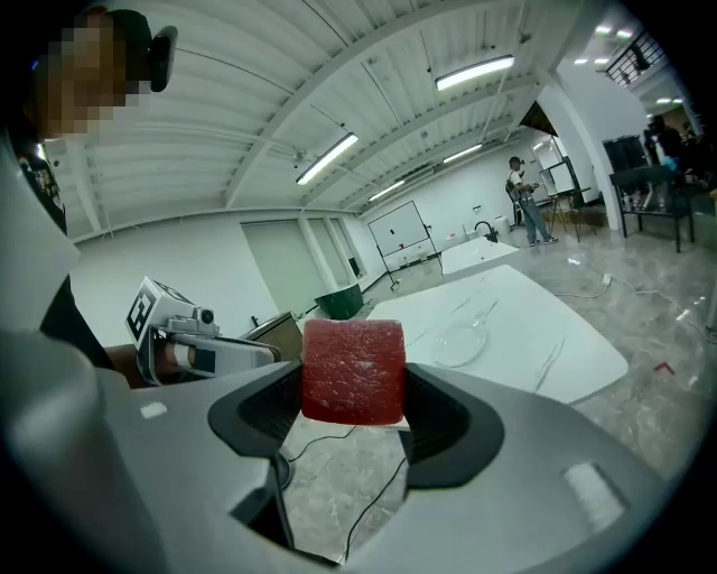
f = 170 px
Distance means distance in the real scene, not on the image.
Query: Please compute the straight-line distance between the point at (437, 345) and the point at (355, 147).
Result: 3.43 meters
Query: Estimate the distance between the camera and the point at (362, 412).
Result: 0.07 meters
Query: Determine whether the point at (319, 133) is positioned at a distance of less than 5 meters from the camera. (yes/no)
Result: yes
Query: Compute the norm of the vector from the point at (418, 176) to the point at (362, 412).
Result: 5.57 meters
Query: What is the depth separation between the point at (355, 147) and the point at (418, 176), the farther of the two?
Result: 1.69 meters
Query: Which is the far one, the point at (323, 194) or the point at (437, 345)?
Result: the point at (323, 194)
